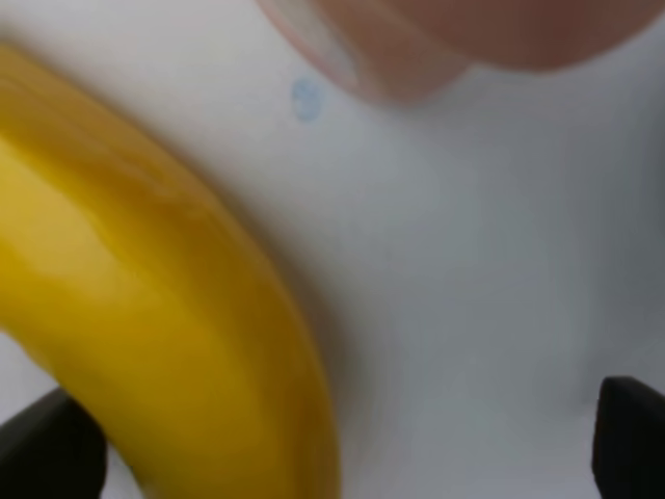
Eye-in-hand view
(1) Determine the axial distance between the fingertips and the pink bottle at (387,49).
a. 0.034 m b. 0.023 m
Solution: b.
(2) How far to the left or right of where the gripper is pointing is the pink bottle at (387,49)?
Solution: Right by 0.006 m
